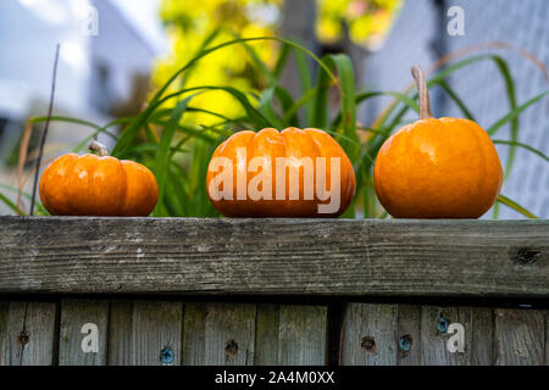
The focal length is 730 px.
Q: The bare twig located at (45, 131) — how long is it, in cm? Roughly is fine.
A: ~12 cm.
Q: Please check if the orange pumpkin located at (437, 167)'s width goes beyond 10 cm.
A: No.
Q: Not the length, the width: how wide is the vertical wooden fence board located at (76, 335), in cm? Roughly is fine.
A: ~3 cm.
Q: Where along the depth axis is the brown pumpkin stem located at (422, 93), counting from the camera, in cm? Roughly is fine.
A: ~48 cm.
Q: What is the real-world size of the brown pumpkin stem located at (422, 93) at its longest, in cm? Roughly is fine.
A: ~4 cm.
